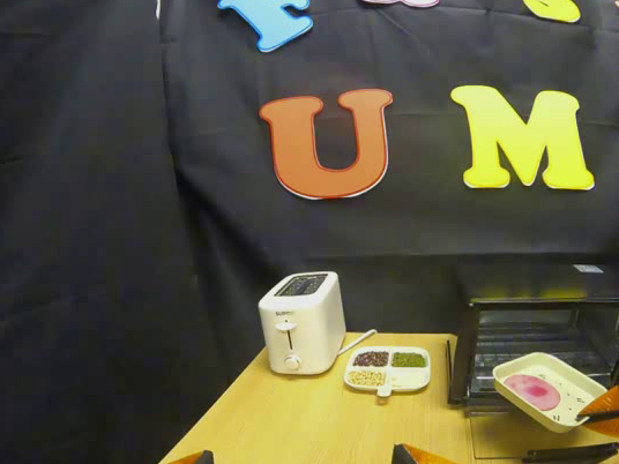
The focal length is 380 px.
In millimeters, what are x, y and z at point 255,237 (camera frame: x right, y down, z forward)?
(-126, 12, 868)

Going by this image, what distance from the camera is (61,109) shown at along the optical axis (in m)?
0.58

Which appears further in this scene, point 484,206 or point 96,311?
point 484,206

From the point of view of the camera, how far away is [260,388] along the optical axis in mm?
566

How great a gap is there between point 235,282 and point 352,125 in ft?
1.72

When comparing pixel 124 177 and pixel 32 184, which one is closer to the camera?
pixel 32 184

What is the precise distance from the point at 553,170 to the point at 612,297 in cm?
45.9

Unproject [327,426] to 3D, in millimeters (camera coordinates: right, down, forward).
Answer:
(26, 305, 446)

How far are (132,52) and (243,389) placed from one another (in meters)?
0.88

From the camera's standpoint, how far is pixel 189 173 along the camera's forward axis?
0.85 metres

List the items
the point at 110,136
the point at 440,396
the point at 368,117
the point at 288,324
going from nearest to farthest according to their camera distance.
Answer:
the point at 440,396 → the point at 288,324 → the point at 110,136 → the point at 368,117

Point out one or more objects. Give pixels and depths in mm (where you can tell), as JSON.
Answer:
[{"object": "white toaster", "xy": [300, 322], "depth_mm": 590}, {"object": "dish", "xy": [546, 388]}, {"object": "oven", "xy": [546, 339], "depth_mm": 542}]

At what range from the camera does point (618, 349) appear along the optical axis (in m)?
0.38

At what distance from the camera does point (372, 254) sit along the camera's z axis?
828mm

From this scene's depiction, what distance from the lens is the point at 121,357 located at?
653 mm

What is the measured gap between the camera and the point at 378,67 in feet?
2.64

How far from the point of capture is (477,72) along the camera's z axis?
2.442 ft

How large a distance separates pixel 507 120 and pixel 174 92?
788 mm
